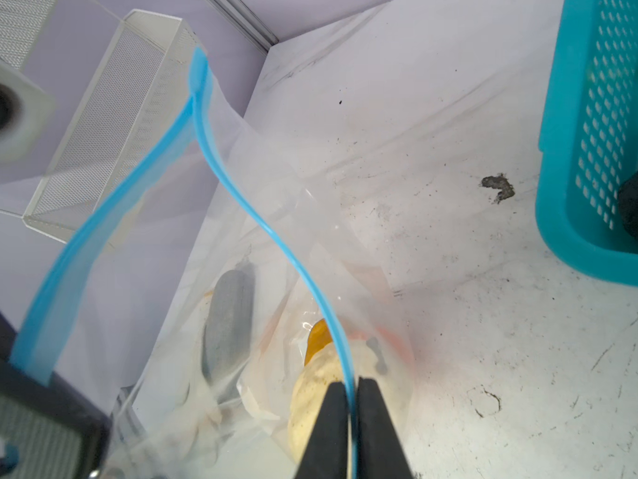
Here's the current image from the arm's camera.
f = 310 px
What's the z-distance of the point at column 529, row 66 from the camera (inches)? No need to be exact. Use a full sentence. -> Measured from the camera, the point at column 529, row 66 is 11 in away.
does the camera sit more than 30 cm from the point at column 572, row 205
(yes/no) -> no
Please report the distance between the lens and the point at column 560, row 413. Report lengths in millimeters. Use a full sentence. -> The point at column 560, row 413 appears at a camera distance of 208 mm.
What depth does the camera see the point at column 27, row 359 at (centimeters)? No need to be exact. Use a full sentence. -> The point at column 27, row 359 lies at roughly 10 cm from the camera.
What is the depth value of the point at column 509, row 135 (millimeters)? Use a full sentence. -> From the viewpoint of this photo, the point at column 509, row 135 is 275 mm away.
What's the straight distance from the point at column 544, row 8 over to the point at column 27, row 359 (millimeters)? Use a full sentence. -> The 3D distance between the point at column 544, row 8 and the point at column 27, row 359 comes to 439 mm.
